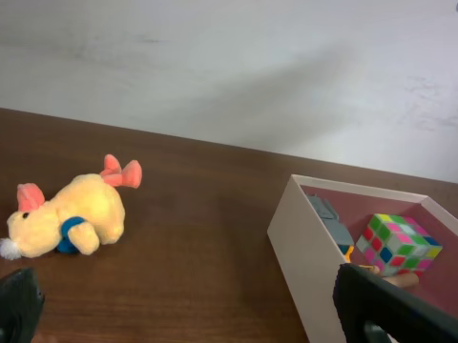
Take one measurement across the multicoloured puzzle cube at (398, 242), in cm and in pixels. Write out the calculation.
Real span: about 7.6 cm
Edge pixels: (378, 267), (416, 223)
Apparent span = sqrt((416 - 378)^2 + (267 - 223)^2) = 58 px
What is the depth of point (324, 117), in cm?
62.7
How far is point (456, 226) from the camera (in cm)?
35.2
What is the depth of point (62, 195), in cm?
30.7
